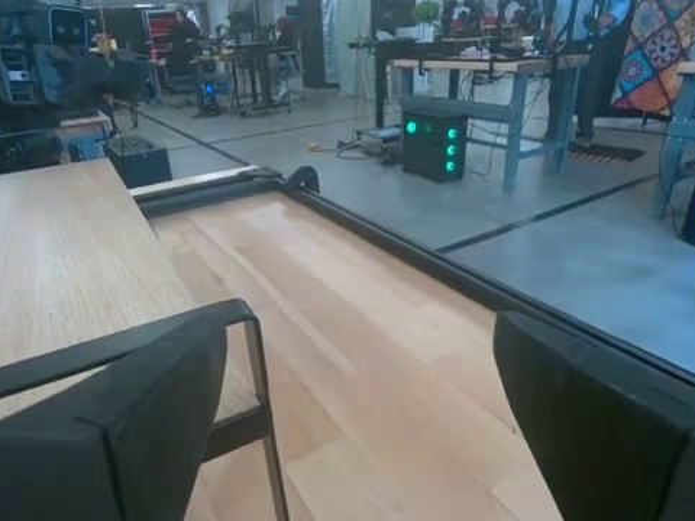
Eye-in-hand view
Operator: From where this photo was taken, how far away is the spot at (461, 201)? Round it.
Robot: That's 337 centimetres.
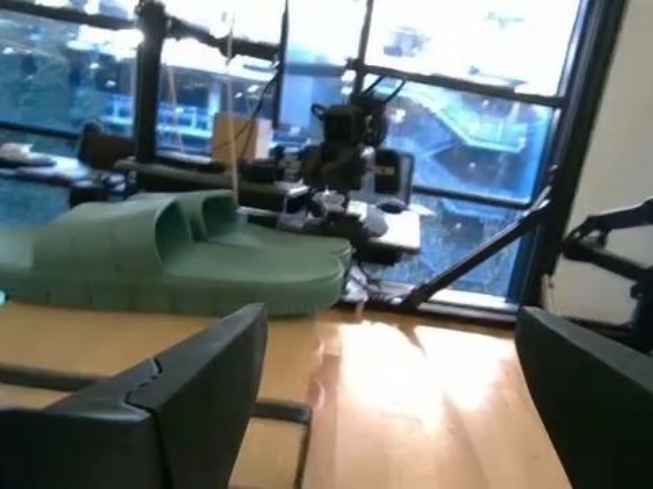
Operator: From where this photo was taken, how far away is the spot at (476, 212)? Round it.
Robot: That's 311 centimetres.
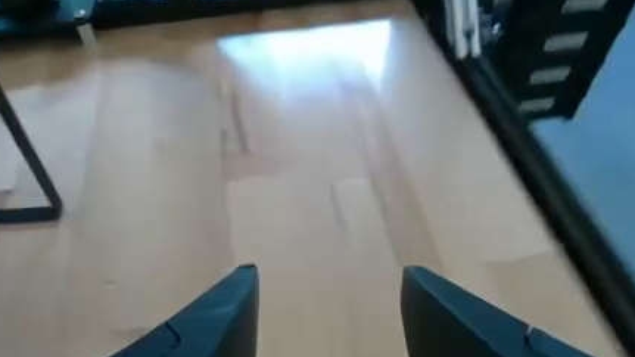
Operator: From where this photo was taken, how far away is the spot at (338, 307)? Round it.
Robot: That's 25 centimetres.
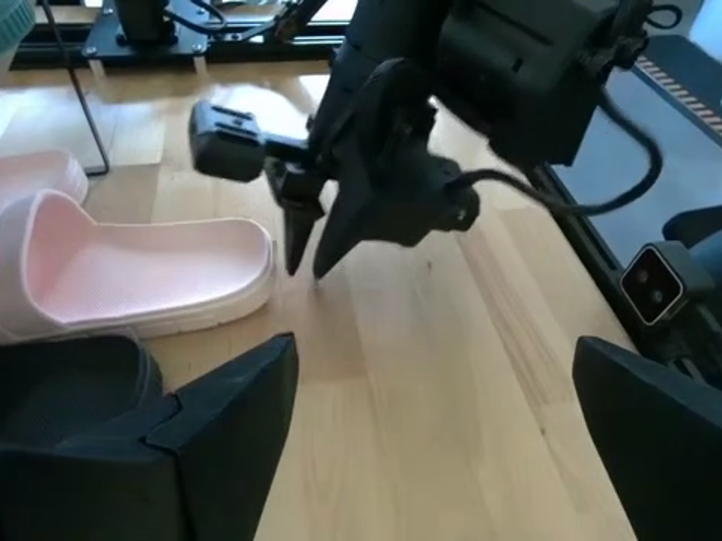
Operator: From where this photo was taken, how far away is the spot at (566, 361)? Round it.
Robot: That's 32 centimetres.
